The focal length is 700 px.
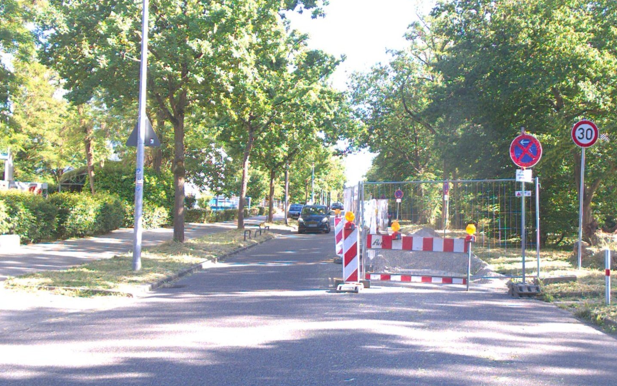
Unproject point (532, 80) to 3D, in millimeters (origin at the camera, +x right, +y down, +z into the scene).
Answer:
(6339, -3045, 19409)

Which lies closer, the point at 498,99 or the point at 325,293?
the point at 325,293

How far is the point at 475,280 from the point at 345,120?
32.2 metres

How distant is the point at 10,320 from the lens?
10.2 metres

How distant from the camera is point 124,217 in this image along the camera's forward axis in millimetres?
35480

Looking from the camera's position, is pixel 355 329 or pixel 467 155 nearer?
pixel 355 329

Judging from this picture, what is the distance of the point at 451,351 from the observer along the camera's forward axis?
24.6ft

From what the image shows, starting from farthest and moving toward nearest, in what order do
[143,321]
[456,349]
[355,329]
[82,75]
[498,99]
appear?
[82,75]
[498,99]
[143,321]
[355,329]
[456,349]

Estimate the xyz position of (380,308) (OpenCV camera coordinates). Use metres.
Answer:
(1.11, 1.69, 10.71)

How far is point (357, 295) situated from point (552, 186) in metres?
16.1

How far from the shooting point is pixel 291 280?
15265 mm

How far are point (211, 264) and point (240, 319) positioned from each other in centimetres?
990

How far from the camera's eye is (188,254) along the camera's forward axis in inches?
810

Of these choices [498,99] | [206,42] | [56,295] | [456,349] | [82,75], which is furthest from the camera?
[82,75]

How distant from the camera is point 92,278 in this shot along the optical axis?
1458cm

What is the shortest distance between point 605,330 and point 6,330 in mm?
7958

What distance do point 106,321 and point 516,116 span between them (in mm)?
18141

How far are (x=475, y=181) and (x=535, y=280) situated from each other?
14404 millimetres

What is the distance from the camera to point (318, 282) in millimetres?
14626

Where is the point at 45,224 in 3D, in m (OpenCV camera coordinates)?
(-8.74, 1.00, 23.73)

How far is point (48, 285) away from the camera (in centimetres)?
1308

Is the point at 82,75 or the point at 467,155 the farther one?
the point at 467,155

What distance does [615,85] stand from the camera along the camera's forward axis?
20677 millimetres
